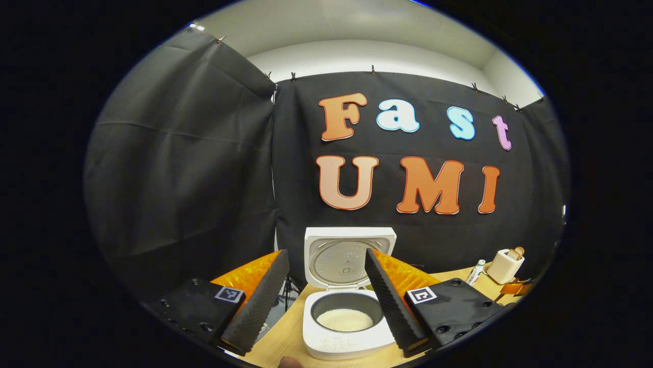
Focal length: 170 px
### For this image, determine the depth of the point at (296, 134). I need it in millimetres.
920

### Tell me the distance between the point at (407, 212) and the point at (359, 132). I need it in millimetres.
528

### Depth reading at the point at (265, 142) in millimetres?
881

